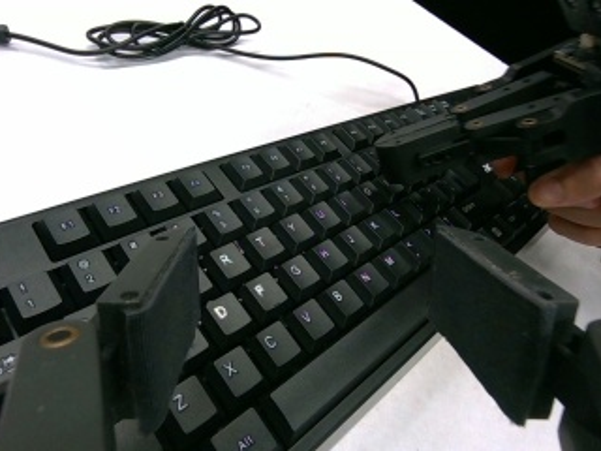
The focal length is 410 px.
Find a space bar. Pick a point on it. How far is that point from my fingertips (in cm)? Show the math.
Where the fingertips would meet: at (316, 252), depth ≈ 11.4 cm
Space bar: at (307, 395), depth ≈ 14.2 cm
Ahead = object depth - fingertip depth = 14.2 - 11.4 = 2.8 cm
Right of the fingertips ≈ -0.1 cm
Down from the fingertips ≈ 5.2 cm
Straight-line distance = sqrt(ahead^2 + right^2 + down^2) = sqrt(2.8^2 + (-0.1)^2 + 5.2^2) = 5.9 cm
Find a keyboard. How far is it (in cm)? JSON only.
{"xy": [316, 232], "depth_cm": 19.5}
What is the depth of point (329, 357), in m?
0.154
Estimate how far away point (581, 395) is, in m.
0.063
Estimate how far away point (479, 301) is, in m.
0.082
